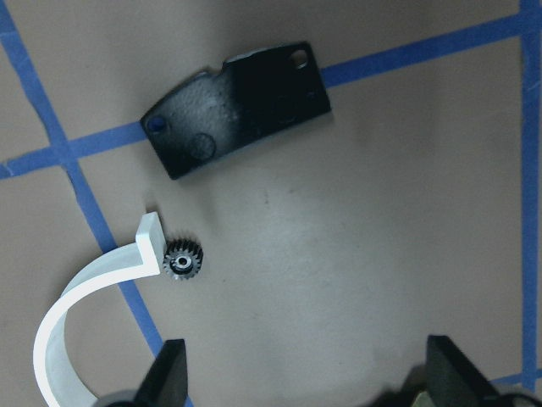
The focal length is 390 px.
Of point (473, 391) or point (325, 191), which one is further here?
point (325, 191)

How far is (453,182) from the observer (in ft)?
0.728

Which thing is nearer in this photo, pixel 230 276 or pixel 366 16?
pixel 366 16

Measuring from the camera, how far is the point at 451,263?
24.3 cm

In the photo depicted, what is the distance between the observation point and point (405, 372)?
0.276m

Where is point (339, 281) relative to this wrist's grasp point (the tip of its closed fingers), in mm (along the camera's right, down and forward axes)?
(28, -10, 84)

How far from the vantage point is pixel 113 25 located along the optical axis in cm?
18.2

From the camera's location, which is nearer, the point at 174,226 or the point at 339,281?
the point at 174,226

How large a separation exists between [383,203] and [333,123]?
0.055 meters

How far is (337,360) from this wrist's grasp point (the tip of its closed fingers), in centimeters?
12.3

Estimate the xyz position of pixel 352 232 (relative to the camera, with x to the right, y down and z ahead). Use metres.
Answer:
(0.047, 0.016, 0.231)

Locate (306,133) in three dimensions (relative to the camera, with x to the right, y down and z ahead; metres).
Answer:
(0.017, -0.038, 0.207)

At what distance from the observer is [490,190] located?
0.225m

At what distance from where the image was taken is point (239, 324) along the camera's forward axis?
0.829 ft

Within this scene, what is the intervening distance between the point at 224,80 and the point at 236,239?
0.090m

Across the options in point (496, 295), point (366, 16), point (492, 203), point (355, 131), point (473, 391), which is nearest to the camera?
point (473, 391)

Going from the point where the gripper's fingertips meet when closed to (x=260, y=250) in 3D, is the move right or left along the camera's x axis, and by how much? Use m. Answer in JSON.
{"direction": "left", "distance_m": 0.020}

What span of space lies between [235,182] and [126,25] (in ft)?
0.300

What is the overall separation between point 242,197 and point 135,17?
0.334 feet

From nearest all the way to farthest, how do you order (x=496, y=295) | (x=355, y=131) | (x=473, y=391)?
1. (x=473, y=391)
2. (x=355, y=131)
3. (x=496, y=295)

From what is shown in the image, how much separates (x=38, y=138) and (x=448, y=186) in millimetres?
222

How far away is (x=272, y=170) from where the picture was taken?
214 mm

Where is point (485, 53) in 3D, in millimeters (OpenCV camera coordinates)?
(106, -75, 195)

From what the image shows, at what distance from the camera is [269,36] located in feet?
0.616

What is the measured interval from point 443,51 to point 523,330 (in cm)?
19.7

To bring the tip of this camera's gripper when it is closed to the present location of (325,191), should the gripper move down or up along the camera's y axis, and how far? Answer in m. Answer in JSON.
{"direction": "up", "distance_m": 0.065}

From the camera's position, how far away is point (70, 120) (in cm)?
19.8
